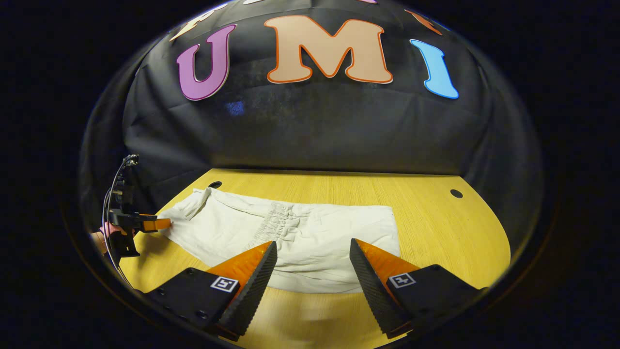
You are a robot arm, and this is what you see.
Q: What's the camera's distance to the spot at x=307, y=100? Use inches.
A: Estimated at 15.6 inches.
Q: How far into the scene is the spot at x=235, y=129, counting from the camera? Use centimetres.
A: It's about 46.6 centimetres away.
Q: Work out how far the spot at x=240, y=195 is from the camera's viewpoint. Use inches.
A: The spot at x=240, y=195 sits about 17.7 inches away.
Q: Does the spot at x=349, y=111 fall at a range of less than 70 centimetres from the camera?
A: Yes
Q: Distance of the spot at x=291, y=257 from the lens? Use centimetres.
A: Around 23.2 centimetres.
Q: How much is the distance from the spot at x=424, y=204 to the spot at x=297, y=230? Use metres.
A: Roughly 0.363 metres in a straight line.
